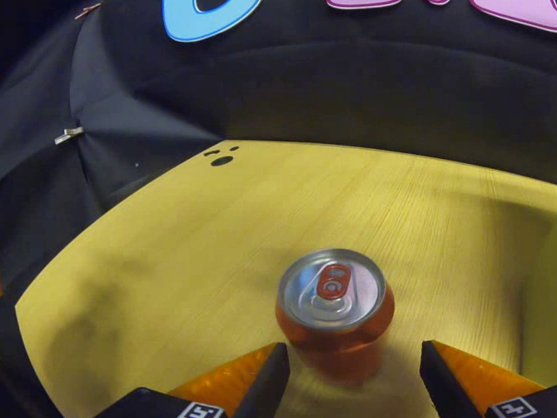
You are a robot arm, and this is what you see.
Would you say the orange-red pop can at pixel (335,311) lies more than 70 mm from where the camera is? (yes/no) Yes.
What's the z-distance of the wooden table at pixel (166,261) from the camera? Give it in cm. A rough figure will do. 34
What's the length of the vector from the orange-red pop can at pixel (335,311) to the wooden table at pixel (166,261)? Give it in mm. 286
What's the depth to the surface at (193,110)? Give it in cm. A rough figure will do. 63
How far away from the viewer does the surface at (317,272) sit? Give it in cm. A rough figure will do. 14
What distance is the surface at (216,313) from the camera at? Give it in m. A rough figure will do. 0.25
